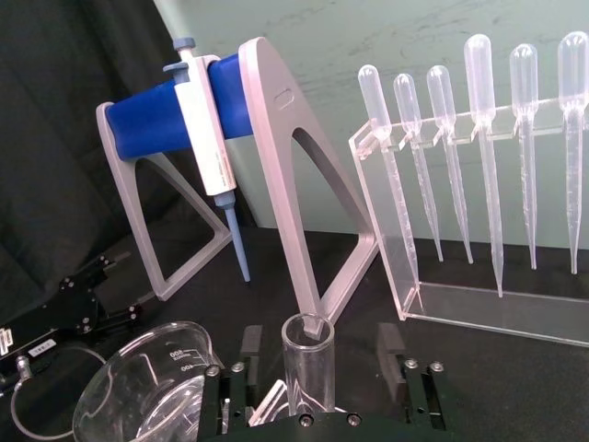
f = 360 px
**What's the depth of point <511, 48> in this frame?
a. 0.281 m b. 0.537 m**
b

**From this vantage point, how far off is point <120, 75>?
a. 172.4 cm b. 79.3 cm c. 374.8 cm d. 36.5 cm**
b

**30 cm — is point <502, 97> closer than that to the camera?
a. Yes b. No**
b

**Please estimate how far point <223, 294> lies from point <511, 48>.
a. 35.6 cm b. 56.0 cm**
b

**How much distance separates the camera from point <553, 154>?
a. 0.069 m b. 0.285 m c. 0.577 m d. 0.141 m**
c

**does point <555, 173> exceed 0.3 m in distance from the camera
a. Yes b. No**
a

